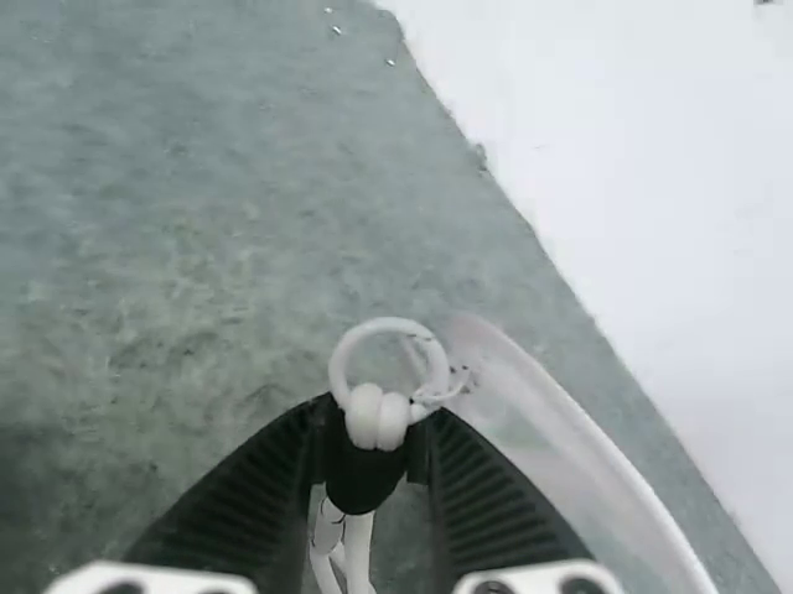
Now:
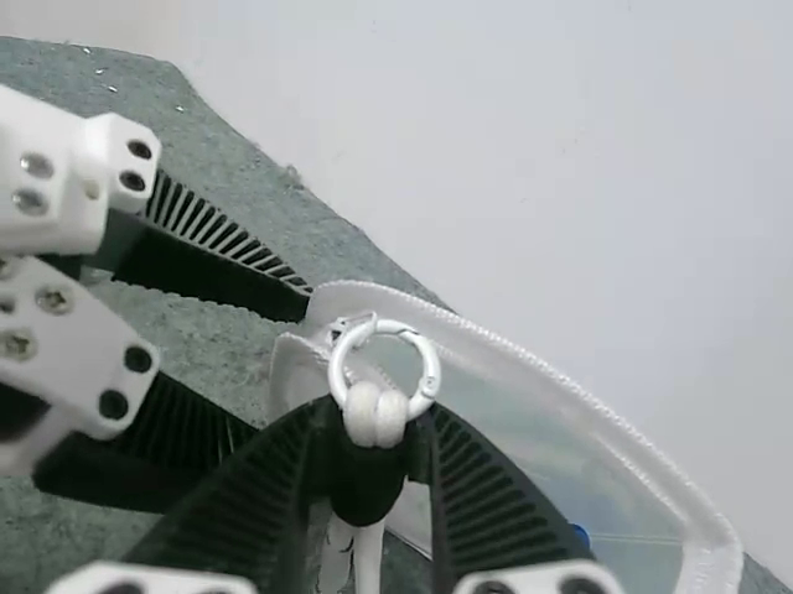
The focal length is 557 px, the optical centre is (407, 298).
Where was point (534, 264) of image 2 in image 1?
[716, 321]
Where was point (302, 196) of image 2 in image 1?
[484, 179]
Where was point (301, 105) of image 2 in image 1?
[510, 86]
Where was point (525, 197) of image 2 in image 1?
[732, 248]
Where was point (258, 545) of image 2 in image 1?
on the gripper
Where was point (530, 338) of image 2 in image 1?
[683, 396]
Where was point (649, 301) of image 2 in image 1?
out of view
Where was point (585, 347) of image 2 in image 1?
[745, 427]
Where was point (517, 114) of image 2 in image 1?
[754, 156]
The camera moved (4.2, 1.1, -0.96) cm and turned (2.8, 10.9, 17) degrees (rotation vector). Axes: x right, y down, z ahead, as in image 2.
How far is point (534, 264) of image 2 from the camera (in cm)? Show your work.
In image 1: (716, 321)
Lens distortion: small
Corrected for the turn = (716, 321) rotated by (-2.8, -10.9, -17) degrees = (588, 276)
Shift in x = 588 - 534 = 54 px
Pixels from centre = 588 - 407 = 181 px
Depth = (focal length · move right - pixels from centre · move ahead) / shift = (557 · 4.2 - 181 · (-0.96)) / 54 = (2339.4 - (-173.76)) / 54 = 2513.16 / 54 = 46.5 cm
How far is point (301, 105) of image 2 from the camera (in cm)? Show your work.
In image 1: (510, 86)
Lens distortion: small
Corrected for the turn = (510, 86) rotated by (-2.8, -10.9, -17) degrees = (343, 113)
Shift in x = 343 - 301 = 42 px
Pixels from centre = 343 - 407 = -64 px
Depth = (focal length · move right - pixels from centre · move ahead) / shift = (557 · 4.2 - (-64) · (-0.96)) / 42 = (2339.4 - 61.44) / 42 = 2277.96 / 42 = 54.2 cm
